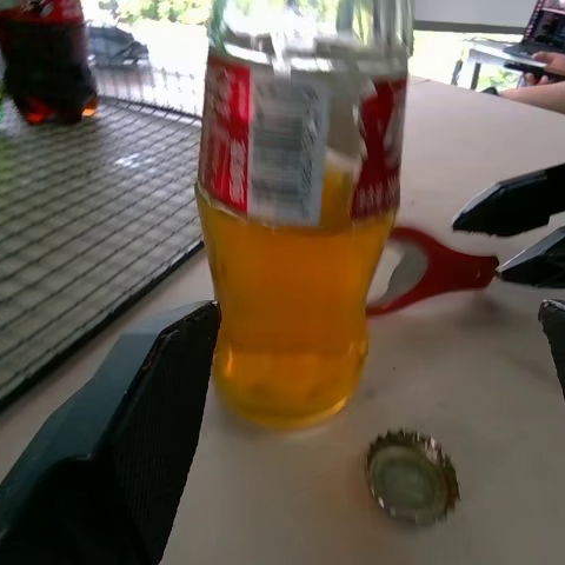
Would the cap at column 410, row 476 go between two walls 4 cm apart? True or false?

True.

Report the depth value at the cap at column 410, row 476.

It's roughly 0.144 m from the lens.

